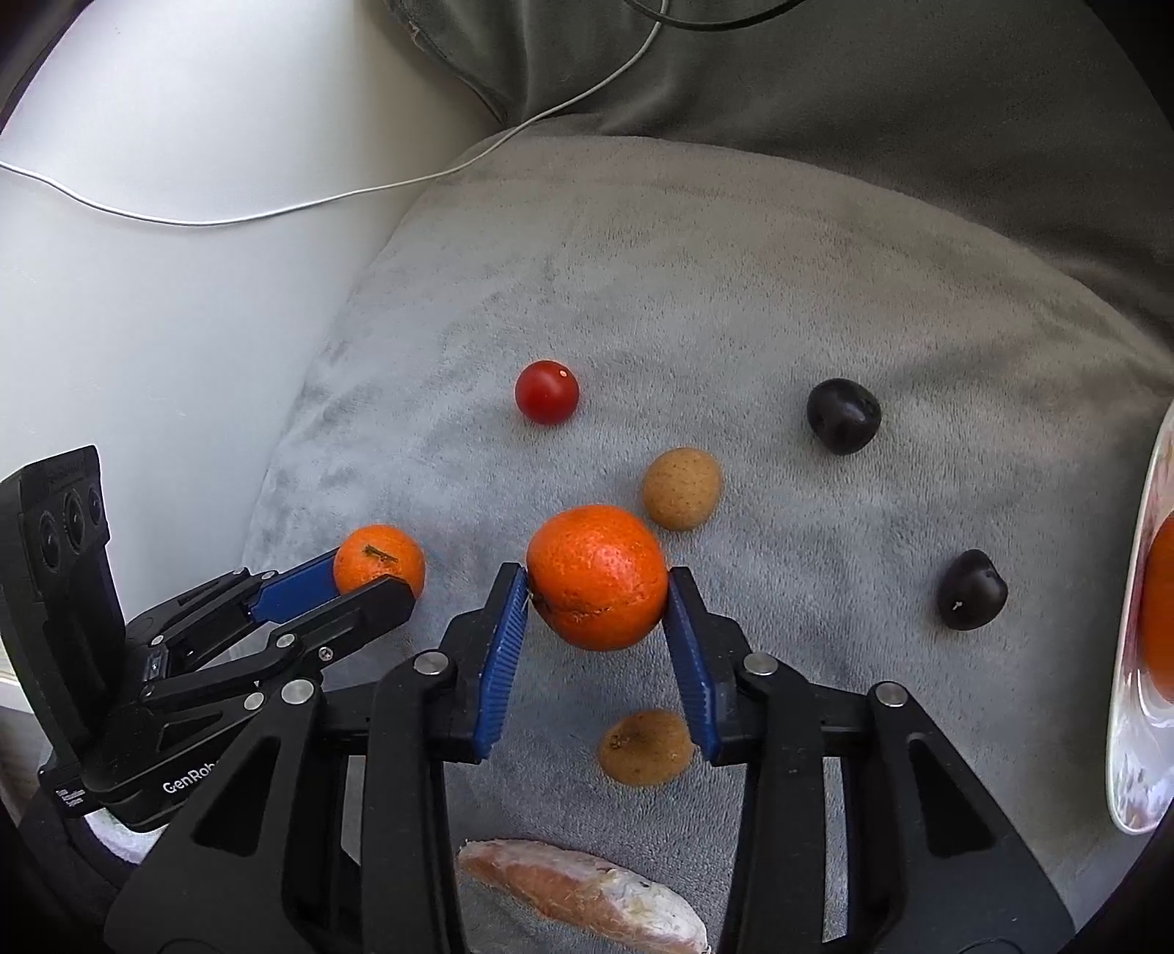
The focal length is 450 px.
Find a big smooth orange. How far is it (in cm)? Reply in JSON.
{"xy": [593, 561], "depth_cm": 10.4}
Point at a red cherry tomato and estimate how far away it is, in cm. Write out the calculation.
Pixel: (544, 392)
Opposite edges: (516, 382), (577, 402)
Size in pixels = √((577 - 516)² + (402 - 382)²) = 64 px
Actual size ≈ 2.5 cm
Depth = focal length · actual size / size in pixels = 450 · 2.5 / 64 = 17.6 cm
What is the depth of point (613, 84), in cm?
21.1
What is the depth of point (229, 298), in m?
0.216
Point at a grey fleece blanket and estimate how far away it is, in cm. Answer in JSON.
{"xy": [698, 282], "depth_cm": 17.0}
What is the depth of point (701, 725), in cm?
7.0
